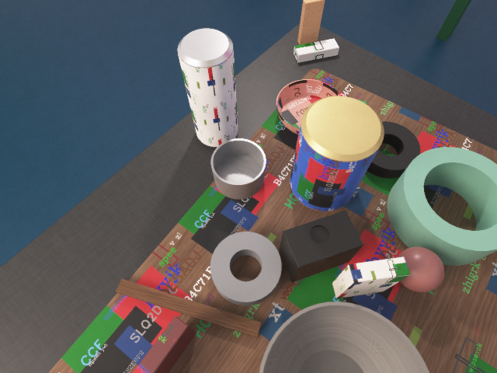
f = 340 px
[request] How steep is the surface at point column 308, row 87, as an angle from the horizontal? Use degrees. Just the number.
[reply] 70
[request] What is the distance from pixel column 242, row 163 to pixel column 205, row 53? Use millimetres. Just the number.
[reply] 136
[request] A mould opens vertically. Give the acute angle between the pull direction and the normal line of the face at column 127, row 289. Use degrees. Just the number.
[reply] 0
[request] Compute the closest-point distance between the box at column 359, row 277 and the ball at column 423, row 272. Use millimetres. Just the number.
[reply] 11
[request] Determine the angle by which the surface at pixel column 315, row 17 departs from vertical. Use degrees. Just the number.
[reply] 0
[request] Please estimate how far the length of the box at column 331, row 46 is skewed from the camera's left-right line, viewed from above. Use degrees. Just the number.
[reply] 15
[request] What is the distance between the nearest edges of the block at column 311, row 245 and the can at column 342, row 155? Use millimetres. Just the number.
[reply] 22
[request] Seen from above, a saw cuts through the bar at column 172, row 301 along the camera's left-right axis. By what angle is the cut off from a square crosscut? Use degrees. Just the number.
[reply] 72
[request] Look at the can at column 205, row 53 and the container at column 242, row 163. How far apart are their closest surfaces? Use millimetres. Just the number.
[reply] 17
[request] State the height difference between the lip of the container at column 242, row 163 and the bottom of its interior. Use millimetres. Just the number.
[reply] 29
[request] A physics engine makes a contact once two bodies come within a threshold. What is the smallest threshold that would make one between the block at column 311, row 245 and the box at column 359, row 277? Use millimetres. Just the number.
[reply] 14
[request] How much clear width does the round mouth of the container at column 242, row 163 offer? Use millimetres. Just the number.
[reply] 56
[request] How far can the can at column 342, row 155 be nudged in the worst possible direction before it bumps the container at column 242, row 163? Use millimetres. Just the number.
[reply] 29
